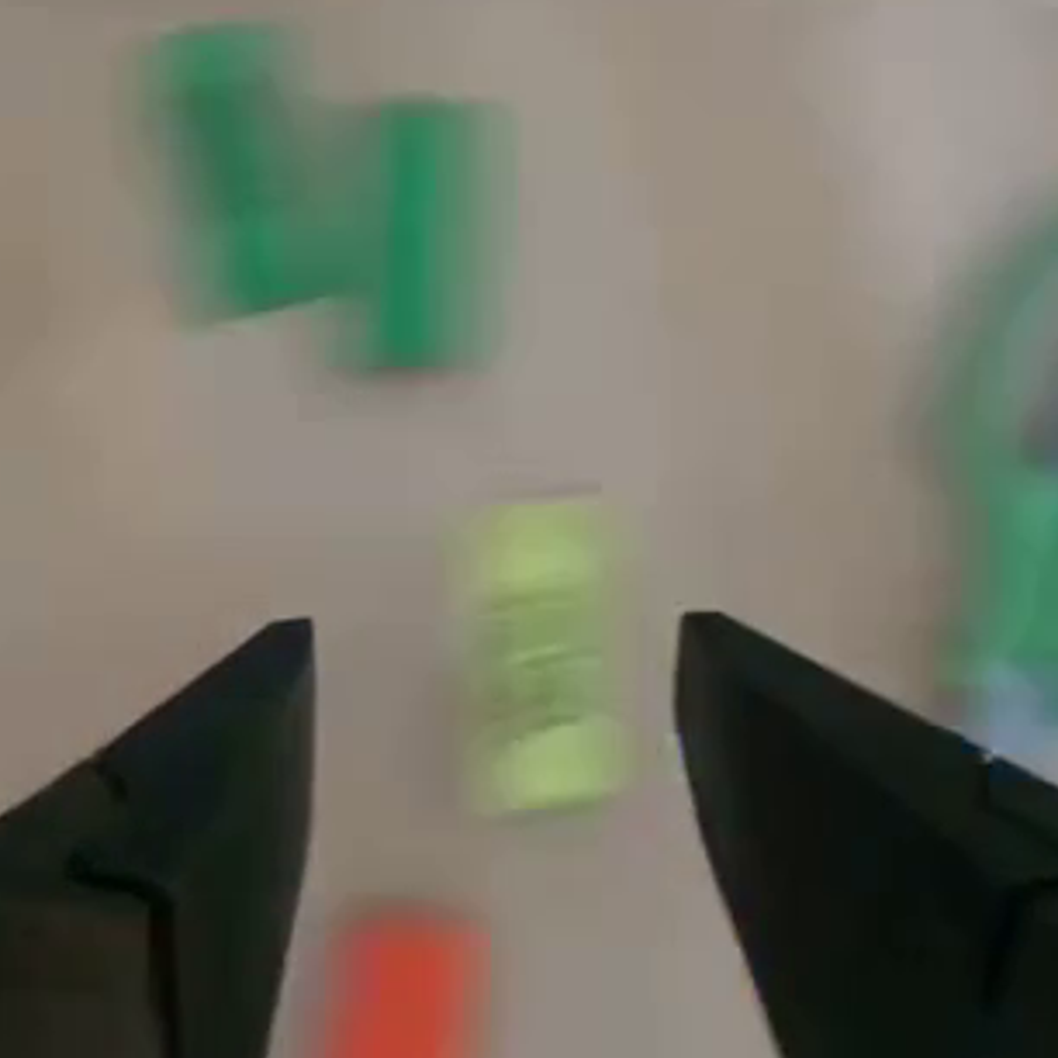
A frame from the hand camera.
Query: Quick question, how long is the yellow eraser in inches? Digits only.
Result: 2.0
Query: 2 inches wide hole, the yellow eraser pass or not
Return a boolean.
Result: true
